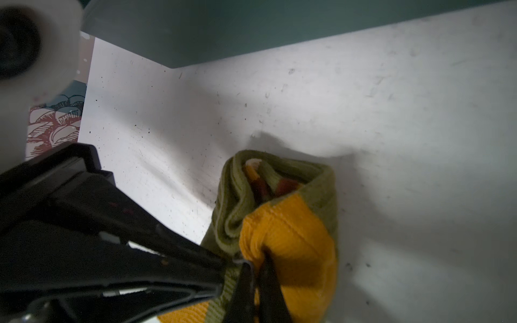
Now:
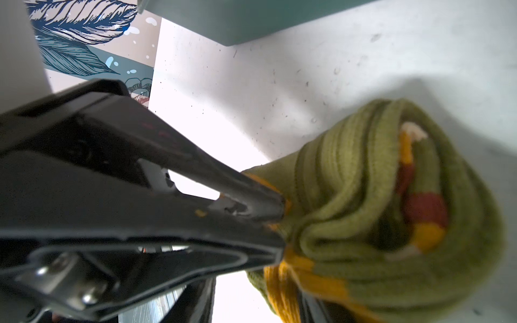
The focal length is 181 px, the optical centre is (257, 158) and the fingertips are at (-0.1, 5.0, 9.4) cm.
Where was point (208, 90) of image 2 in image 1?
[153, 109]
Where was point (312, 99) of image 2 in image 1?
[251, 117]
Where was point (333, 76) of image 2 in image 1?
[265, 100]
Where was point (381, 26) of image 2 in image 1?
[294, 63]
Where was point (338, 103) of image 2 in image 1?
[270, 121]
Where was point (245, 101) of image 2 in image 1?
[192, 120]
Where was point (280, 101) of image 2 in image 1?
[224, 119]
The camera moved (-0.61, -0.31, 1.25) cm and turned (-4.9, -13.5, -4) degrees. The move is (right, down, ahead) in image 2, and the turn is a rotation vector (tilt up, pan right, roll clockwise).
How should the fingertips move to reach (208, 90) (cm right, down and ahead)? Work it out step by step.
In image 1: (153, 109)
Lens distortion: small
With the camera's turn undone = (153, 109) rotated by (4.9, 13.5, 4) degrees = (206, 92)
Parallax in x = 206 − 208 = -2 px, too small to triangulate
Estimated depth ≈ 22.6 cm
Right of the camera ≈ -6.1 cm
Down from the camera ≈ -8.0 cm
From the fingertips = (right, down, depth) − fingertips = (-6.1, -8.0, 22.6) − (-0.1, 5.0, 9.4) = (-6.0, -13.0, 13.2) cm
Is that point where the fingertips would close? no
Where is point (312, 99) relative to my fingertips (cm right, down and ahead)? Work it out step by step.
In image 1: (251, 117)
Lens distortion: small
With the camera's turn undone = (251, 117) rotated by (4.9, 13.5, 4) degrees = (298, 100)
Parallax in x = 298 − 312 = -14 px
Pixels from centre = 298 − 257 = 41 px
Depth = (focal length × move right − pixels from centre × move ahead) ÷ parallax = (181 × (-0.61) − 41 × 1.25) ÷ (-14) = (-110.41 − 51.25) ÷ (-14) = -161.66 ÷ (-14) = 11.5 cm
Right of the camera ≈ 3.5 cm
Down from the camera ≈ -3.5 cm
From the fingertips = (right, down, depth) − fingertips = (3.5, -3.5, 11.5) − (-0.1, 5.0, 9.4) = (3.6, -8.5, 2.1) cm
Is that point where the fingertips would close? no
